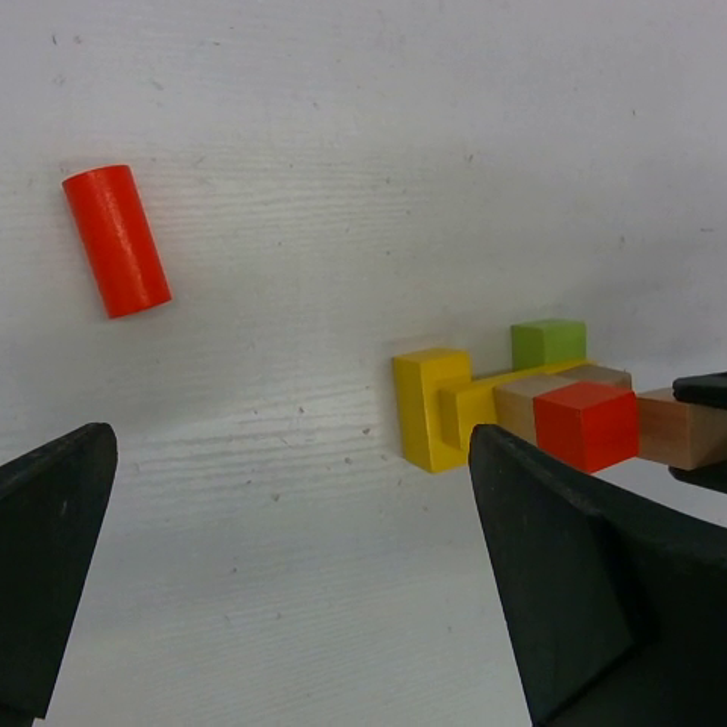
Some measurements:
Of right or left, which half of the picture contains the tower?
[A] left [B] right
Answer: [B]
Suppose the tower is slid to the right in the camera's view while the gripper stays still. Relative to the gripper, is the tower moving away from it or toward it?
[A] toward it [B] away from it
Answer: [B]
